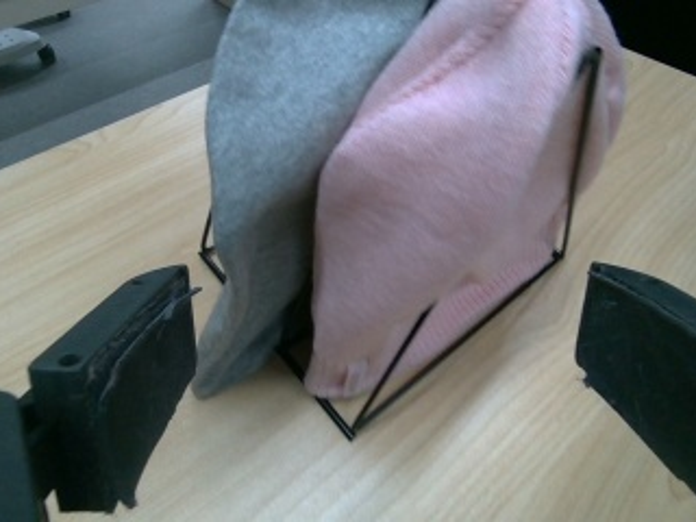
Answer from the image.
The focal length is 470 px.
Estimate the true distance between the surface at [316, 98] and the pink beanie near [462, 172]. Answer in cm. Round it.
6

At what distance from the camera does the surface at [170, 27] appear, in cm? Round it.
171

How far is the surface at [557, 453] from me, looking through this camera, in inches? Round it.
10

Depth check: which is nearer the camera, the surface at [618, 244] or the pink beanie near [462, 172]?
pink beanie near [462, 172]

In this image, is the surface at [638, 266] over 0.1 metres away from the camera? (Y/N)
Y

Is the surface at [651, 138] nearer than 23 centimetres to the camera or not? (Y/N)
N

